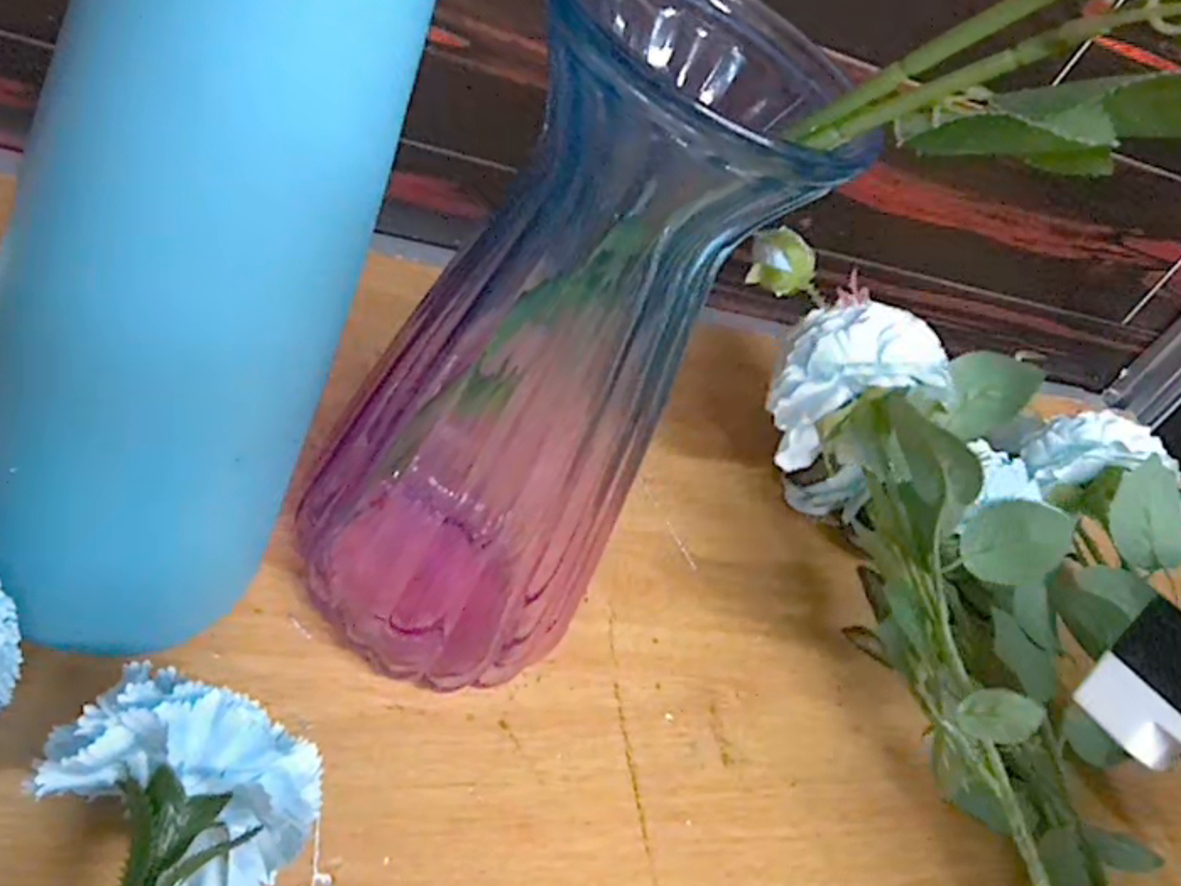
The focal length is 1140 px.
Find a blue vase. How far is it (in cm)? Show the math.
Location: (215, 136)
Opposite edges: (17, 192), (354, 292)
Size in pixels = sqrt((354 - 17)^2 + (292 - 192)^2) = 352 px
Real size: about 8.2 cm
Depth = focal length * real size / size in pixels = 1140 * 8.2 / 352 = 26.6 cm
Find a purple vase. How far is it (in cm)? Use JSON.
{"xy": [462, 494], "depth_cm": 34.0}
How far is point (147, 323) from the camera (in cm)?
27.0
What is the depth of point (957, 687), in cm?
44.4
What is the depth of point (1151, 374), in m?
0.83
